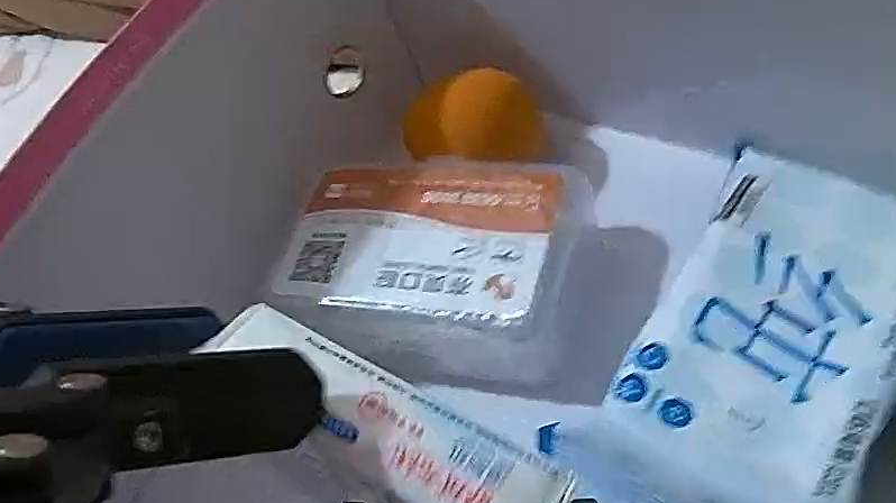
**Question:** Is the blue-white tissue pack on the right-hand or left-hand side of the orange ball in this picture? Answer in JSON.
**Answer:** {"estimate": "right"}

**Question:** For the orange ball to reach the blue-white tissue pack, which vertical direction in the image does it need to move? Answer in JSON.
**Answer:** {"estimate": "down"}

